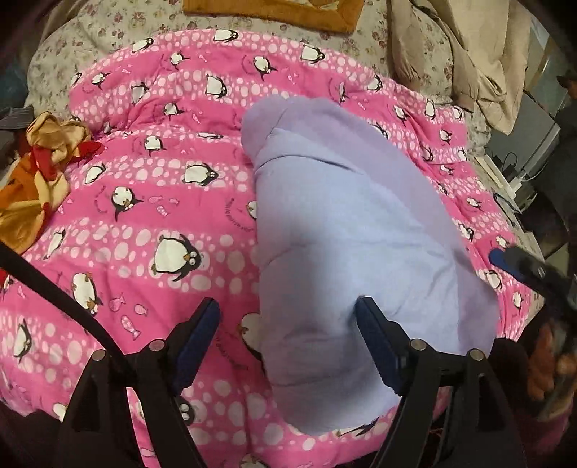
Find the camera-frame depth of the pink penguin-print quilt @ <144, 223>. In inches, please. 8.2
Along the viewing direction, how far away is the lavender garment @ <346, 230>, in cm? 13.6
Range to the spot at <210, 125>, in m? 0.356
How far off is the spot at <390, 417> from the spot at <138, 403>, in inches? 9.2
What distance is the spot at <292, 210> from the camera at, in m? 0.148
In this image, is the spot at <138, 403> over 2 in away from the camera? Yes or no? yes
